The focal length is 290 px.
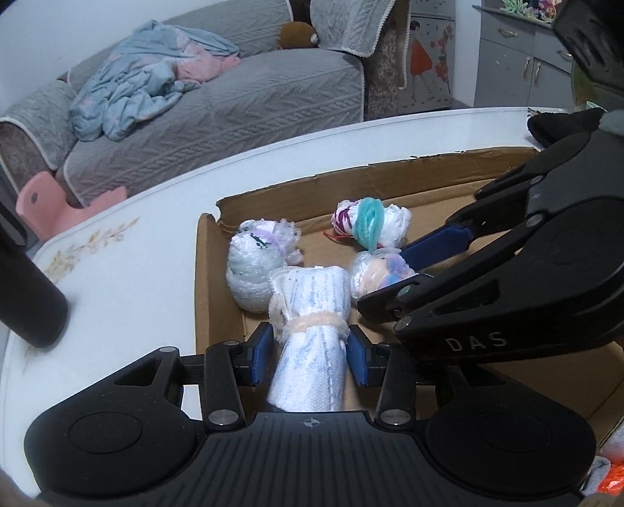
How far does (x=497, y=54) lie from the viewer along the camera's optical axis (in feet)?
2.79

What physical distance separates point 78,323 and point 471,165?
0.38 meters

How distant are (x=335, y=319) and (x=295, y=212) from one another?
11.0 cm

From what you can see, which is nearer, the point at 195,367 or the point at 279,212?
the point at 195,367

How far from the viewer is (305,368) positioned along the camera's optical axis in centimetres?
11.7

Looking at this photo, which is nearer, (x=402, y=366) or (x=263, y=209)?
(x=402, y=366)

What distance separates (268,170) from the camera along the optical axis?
29.4 centimetres

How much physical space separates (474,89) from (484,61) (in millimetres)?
175

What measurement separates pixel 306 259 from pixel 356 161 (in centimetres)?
13.7

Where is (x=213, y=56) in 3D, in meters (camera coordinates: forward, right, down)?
(0.964, -0.413, -0.882)

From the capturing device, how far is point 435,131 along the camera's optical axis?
1.048ft

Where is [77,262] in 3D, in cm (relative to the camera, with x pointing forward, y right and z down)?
(25.0, -26.3, -0.1)

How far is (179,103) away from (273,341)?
0.97 metres

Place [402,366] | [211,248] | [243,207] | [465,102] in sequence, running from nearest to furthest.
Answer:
[402,366]
[211,248]
[243,207]
[465,102]

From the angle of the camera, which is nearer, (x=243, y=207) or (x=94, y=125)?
(x=243, y=207)

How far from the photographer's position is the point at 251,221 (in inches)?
7.33

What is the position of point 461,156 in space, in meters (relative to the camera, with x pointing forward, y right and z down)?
(0.212, 0.129, -0.090)

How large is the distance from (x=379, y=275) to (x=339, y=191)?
0.298 feet

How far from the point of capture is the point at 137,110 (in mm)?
717

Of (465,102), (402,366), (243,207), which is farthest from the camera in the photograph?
(465,102)

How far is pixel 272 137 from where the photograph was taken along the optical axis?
92.4 cm

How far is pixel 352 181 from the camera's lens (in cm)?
21.1

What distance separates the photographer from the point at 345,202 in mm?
213
